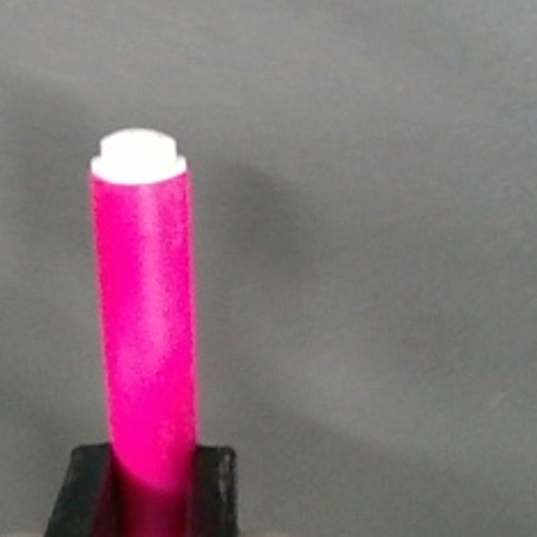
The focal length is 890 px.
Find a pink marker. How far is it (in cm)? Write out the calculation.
Pixel: (141, 175)
Edge pixels: (110, 437), (195, 434)
Size in pixels = √((195 − 110)² + (437 − 434)²) = 85 px
Actual size ≈ 1.4 cm
Depth = focal length × actual size / size in pixels = 890 × 1.4 / 85 = 14.7 cm
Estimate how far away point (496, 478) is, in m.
0.203
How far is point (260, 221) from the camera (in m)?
0.188
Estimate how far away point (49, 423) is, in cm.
20.7
